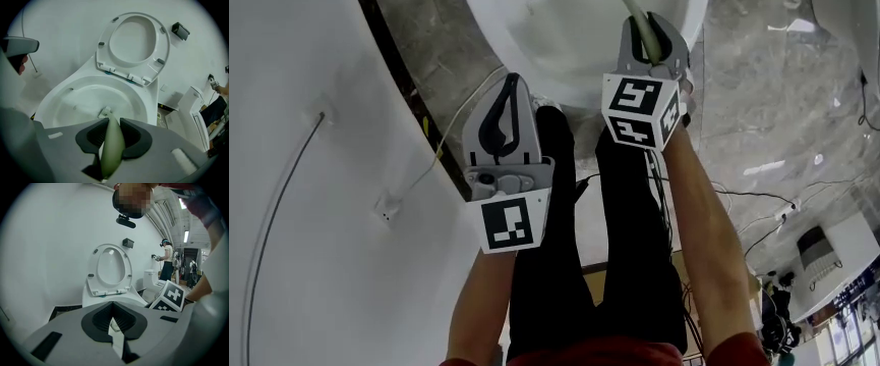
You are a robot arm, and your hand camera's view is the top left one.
(1) How far does the camera sit from the seat seen at (134,43) (cm)? Just the number.
Solution: 20.9
(2) how far is it the spot at pixel (135,112) to the seat seen at (134,43)
[cm] Just the number.
Solution: 33.6
(3) Tell me the distance from the viewpoint to the spot at pixel (135,112). [cm] Just the number.
Solution: 22.3
(4) From where the camera sits, does the spot at pixel (135,62) lie nearer than the spot at pixel (66,86)?
Solution: Nope.
(5) Which is at a greater distance from the camera, the spot at pixel (74,52) or the spot at pixel (92,101)?
Solution: spot at pixel (74,52)
(6) Depth reading at the spot at pixel (123,61) (cm)? Just the number.
Solution: 23.6
